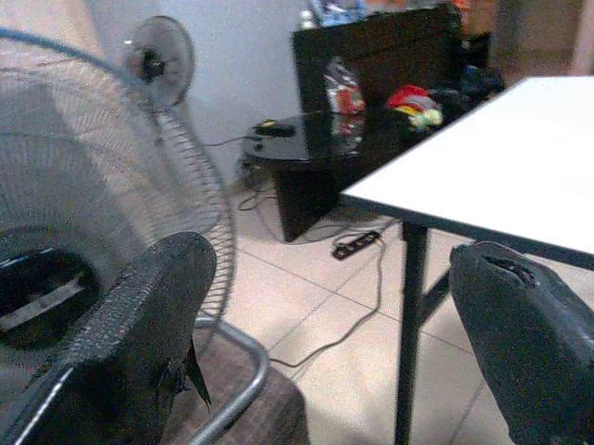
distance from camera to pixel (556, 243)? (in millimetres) 337
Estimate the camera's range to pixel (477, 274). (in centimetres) 8.4
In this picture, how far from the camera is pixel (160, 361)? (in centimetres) 6.8
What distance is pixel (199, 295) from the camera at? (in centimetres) 9.0
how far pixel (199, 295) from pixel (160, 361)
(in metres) 0.023
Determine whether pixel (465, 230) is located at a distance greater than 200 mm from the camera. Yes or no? Yes
